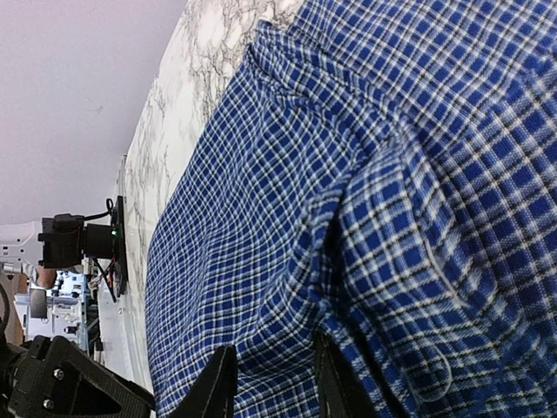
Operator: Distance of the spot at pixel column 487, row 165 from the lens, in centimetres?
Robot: about 6.7 centimetres
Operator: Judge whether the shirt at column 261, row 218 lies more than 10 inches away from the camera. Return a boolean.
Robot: false
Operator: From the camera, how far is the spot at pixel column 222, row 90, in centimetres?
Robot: about 21.0 centimetres
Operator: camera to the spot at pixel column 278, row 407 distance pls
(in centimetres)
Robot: about 10.2 centimetres
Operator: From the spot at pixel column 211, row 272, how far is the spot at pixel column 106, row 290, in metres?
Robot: about 0.628 metres
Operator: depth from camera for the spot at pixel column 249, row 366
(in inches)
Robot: about 4.1 inches
